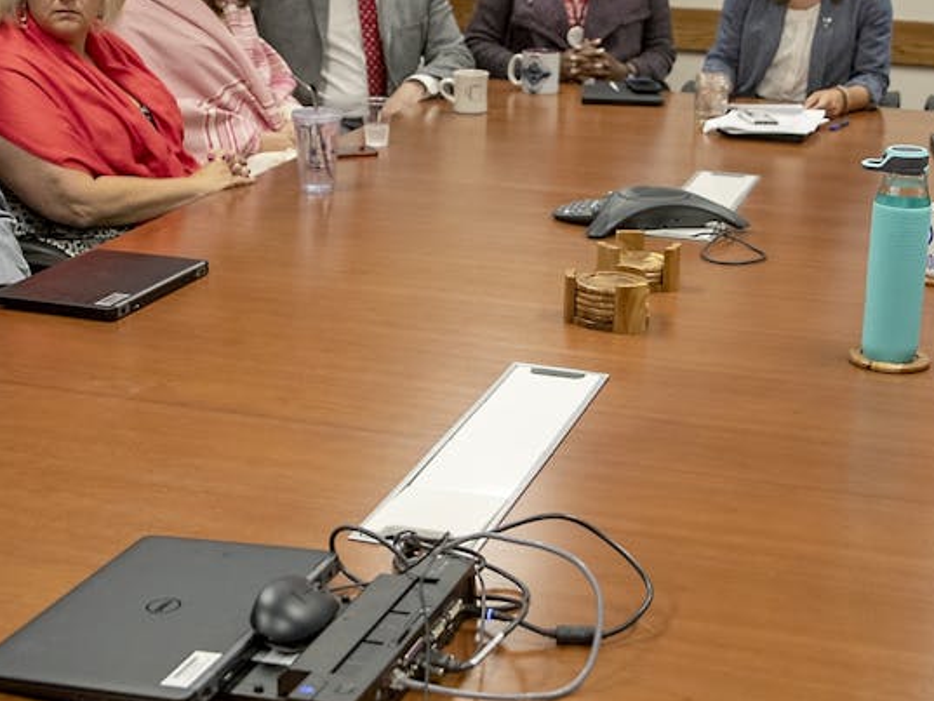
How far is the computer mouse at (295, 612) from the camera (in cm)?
127.7
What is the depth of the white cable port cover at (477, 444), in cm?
172.5
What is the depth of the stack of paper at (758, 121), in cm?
371.1
